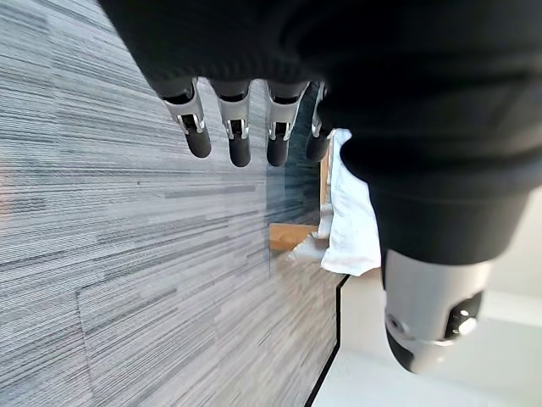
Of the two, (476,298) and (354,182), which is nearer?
(476,298)

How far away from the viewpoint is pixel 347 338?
2.049 metres

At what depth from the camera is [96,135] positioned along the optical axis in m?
0.578

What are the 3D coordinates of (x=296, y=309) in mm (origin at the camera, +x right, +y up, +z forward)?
(113, -519, 1504)

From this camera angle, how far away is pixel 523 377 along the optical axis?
1.555 metres

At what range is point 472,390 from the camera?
1.687 metres

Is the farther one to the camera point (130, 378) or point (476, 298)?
point (130, 378)

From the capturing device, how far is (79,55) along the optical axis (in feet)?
1.769

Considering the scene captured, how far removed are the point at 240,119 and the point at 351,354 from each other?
2.250m

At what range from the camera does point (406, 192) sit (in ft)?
0.227

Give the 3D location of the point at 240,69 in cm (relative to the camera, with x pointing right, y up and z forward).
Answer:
(-1.1, 4.4, 7.9)

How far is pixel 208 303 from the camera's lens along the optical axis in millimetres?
905

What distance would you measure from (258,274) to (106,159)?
735 millimetres

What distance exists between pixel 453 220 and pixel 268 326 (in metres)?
1.295

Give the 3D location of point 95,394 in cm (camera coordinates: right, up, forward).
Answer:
(-41.8, -40.6, 60.9)

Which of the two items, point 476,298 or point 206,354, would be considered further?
point 206,354

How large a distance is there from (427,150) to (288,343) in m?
1.552

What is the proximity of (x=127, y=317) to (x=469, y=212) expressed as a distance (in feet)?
2.537

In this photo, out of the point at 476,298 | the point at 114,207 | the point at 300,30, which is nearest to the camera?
the point at 300,30

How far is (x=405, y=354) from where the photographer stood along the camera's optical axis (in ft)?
0.378

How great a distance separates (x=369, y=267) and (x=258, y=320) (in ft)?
1.761

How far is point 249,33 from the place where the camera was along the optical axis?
0.065 m

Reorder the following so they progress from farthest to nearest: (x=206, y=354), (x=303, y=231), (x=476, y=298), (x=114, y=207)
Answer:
(x=303, y=231), (x=206, y=354), (x=114, y=207), (x=476, y=298)
